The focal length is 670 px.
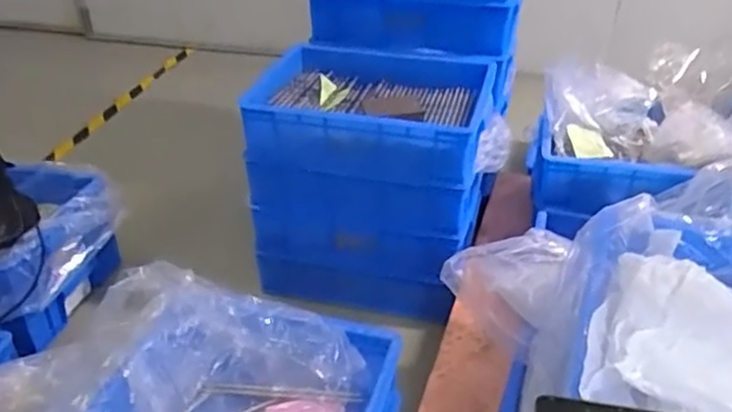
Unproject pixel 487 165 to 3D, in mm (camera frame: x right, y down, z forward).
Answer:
(211, -71, 1166)

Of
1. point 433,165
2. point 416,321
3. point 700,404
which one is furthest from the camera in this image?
point 416,321

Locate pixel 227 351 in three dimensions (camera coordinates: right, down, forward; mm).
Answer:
(-163, 171, 788)

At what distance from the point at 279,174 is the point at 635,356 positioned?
70.0 cm

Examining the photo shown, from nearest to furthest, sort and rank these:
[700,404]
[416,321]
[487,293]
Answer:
[700,404] < [487,293] < [416,321]

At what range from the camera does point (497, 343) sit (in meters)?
1.115

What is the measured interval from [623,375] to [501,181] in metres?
0.825

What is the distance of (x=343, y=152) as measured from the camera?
1129 mm

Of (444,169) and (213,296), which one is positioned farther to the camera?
(444,169)

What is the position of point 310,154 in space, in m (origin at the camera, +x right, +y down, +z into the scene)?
(-0.096, -0.088, 1.150)

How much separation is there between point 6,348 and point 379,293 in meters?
0.640

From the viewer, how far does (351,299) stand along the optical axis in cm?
128.1

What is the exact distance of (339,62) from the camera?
4.194ft

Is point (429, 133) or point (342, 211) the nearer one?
point (429, 133)

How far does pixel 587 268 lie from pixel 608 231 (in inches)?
2.32

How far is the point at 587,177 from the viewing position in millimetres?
1161

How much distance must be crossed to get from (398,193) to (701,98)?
0.583 meters

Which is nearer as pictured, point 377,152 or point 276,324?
point 276,324

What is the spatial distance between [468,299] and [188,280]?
1.632 feet

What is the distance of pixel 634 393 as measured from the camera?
682 mm

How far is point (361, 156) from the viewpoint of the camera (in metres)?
1.118

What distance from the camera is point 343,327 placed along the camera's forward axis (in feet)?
2.667

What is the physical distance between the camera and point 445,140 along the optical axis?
104.9 cm
